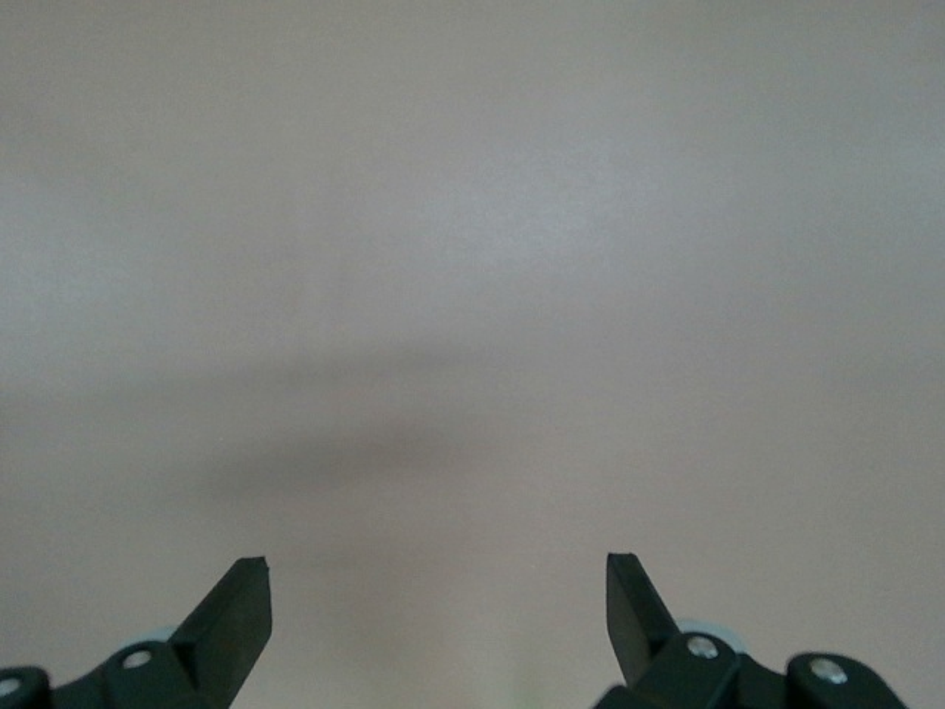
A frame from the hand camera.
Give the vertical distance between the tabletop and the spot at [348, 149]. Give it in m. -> Around 0.00 meters.
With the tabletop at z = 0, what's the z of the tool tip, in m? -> Around 0.46 meters.
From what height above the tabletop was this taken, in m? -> Around 0.62 meters.
